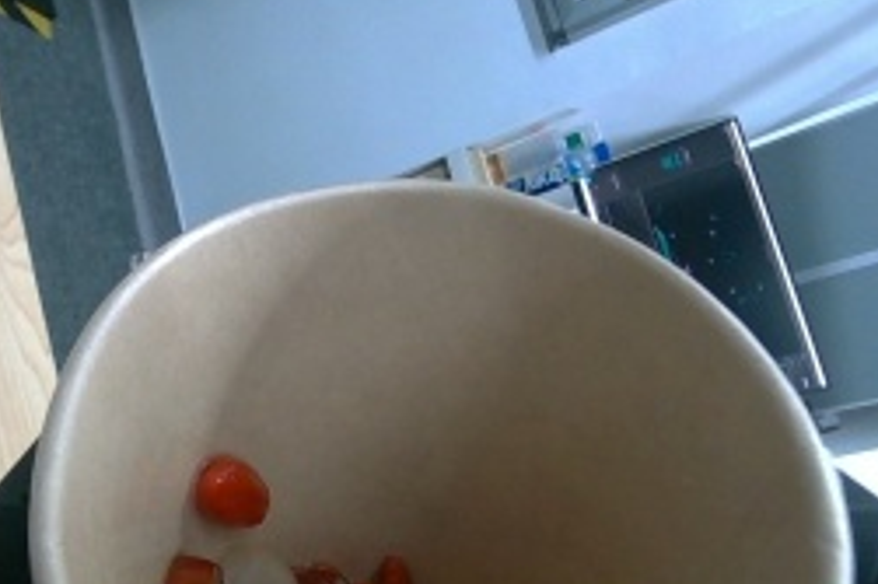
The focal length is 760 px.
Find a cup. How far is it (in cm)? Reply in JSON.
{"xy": [432, 477], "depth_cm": 12.8}
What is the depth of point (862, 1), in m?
1.195
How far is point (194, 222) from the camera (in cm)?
166.3
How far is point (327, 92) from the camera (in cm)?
151.4
